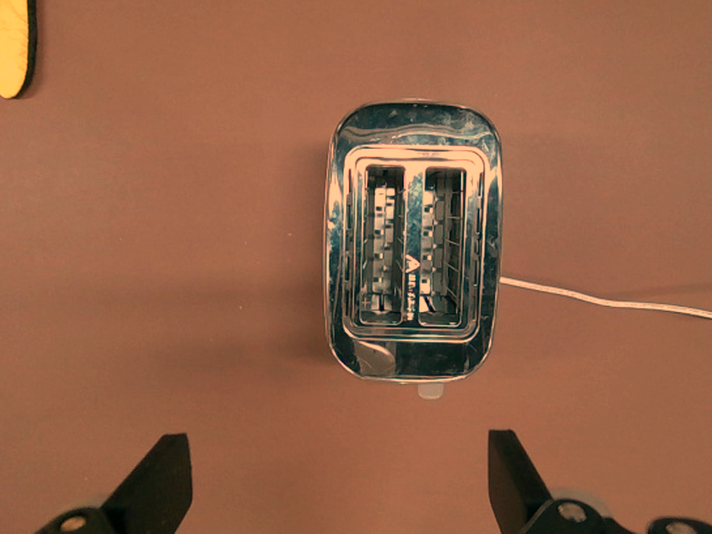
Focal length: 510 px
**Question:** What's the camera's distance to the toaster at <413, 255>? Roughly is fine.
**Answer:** ~440 mm

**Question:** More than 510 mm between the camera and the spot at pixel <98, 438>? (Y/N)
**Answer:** Y

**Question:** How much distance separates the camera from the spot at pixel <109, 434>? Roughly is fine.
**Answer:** ~659 mm

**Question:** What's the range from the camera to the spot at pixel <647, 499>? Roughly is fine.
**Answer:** ~636 mm

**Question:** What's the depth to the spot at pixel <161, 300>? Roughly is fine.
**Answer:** ~637 mm

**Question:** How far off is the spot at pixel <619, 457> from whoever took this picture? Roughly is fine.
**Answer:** ~632 mm

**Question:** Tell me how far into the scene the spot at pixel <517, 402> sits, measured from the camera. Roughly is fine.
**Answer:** ~630 mm

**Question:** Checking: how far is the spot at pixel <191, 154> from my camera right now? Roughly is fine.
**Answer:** ~616 mm

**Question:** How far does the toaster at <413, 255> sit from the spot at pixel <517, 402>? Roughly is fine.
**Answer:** ~304 mm

